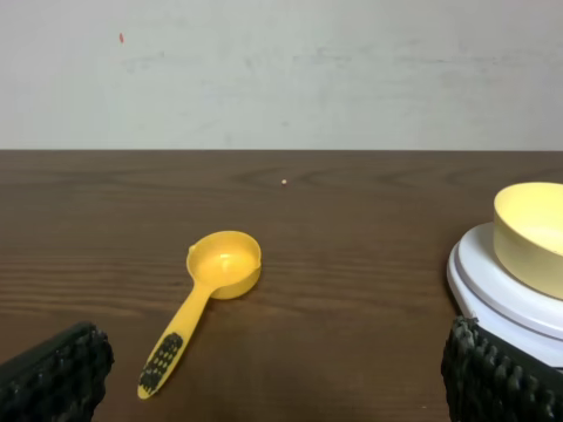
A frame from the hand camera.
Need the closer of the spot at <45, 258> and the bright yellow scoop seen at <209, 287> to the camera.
The bright yellow scoop seen at <209, 287>.
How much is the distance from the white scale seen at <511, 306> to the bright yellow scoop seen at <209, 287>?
9.1 inches.
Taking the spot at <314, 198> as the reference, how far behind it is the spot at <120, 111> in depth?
4.2 inches.
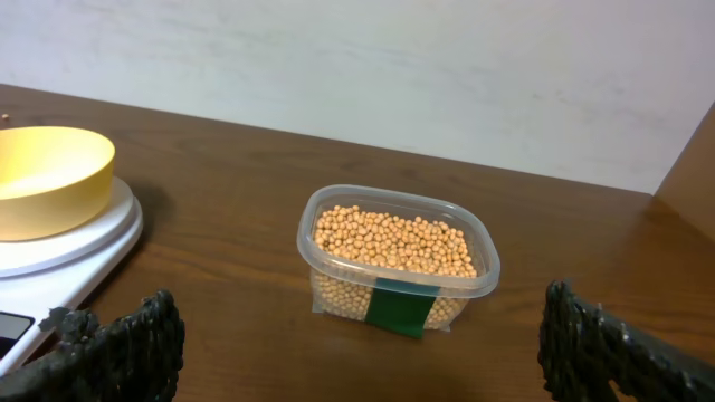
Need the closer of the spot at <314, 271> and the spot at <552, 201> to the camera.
The spot at <314, 271>.
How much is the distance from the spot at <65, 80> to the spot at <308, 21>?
15.8 inches.
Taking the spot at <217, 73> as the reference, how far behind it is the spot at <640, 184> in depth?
3.6 inches.
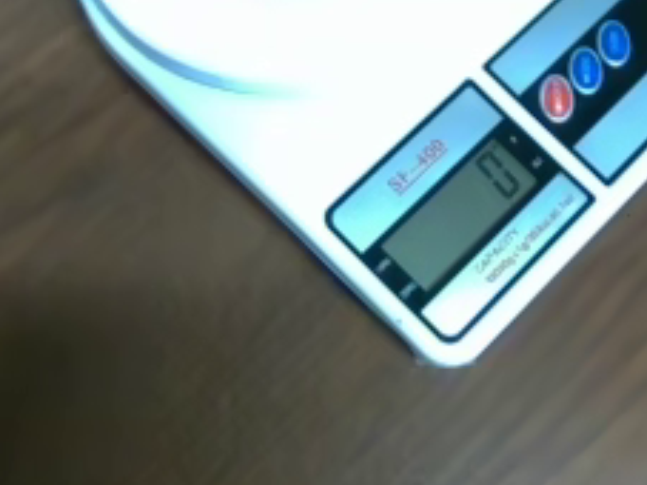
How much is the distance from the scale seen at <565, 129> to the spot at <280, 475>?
5.5 inches.
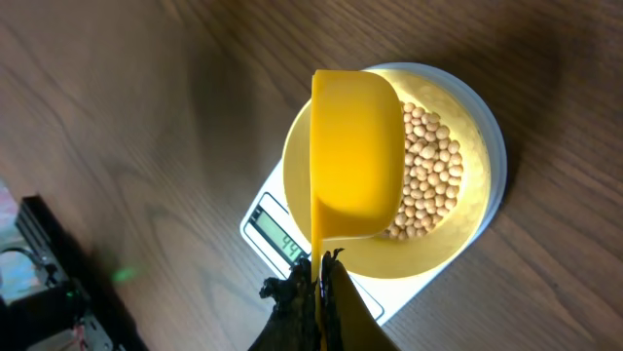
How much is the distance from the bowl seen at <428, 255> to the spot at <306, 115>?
4.3 inches.
